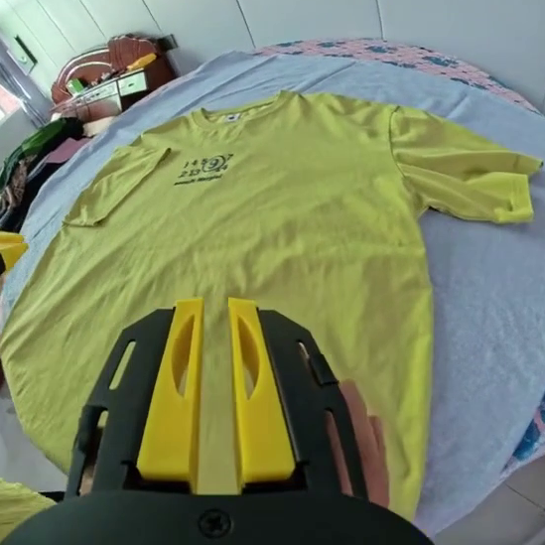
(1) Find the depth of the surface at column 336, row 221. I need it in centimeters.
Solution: 36.5cm.
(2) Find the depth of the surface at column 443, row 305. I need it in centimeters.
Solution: 28.1cm.
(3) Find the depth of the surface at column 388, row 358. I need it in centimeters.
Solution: 25.7cm.
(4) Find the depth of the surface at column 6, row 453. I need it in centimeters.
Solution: 112.2cm.
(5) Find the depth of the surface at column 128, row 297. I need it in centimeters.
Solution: 37.4cm.
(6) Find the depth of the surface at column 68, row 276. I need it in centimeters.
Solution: 44.3cm.
